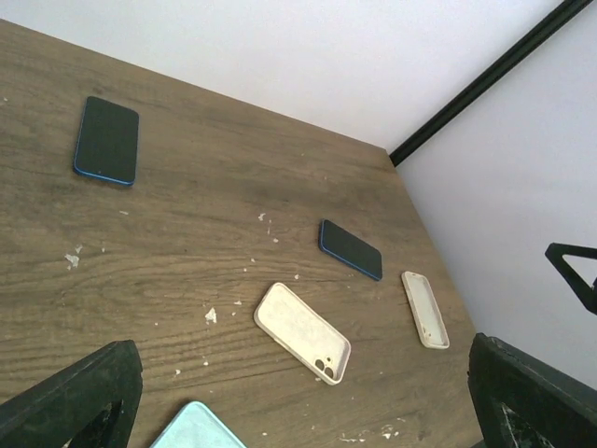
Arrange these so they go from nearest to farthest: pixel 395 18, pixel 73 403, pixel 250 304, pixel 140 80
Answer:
pixel 73 403 → pixel 250 304 → pixel 140 80 → pixel 395 18

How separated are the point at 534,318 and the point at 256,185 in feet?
2.078

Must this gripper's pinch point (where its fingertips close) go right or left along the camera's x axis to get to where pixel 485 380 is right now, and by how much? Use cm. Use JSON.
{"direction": "right", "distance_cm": 4.3}

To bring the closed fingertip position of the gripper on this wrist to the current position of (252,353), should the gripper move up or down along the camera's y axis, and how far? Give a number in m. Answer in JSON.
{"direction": "down", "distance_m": 0.121}

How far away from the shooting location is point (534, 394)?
6.9 cm

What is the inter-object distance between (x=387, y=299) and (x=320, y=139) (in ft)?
1.293

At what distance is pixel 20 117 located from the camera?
1.436 feet

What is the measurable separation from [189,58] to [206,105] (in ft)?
0.272

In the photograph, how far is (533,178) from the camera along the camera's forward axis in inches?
30.88

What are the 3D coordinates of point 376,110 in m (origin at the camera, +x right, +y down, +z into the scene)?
(0.180, -0.283, 0.885)

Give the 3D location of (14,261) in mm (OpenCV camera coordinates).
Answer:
(-281, 34, 352)

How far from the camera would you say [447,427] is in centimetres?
58.4

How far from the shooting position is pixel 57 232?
391mm

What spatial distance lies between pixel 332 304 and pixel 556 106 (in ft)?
2.114

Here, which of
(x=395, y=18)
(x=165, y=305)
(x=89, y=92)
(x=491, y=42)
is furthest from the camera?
(x=491, y=42)

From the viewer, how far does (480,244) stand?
0.855 metres

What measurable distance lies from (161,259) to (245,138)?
12.52 inches

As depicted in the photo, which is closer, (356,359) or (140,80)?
(356,359)

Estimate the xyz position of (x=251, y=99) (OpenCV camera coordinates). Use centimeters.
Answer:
(-10.5, -26.3, 75.0)

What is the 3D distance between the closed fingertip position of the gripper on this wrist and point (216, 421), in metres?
0.336

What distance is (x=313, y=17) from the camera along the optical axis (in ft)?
2.073

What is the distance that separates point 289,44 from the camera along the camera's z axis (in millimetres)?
664

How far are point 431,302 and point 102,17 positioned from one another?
755 millimetres

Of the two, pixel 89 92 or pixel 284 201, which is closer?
pixel 89 92

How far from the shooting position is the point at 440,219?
0.940 metres

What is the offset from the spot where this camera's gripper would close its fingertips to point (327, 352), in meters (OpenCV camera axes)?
(0.036, 0.143, 0.424)

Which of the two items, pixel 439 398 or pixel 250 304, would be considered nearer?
pixel 250 304
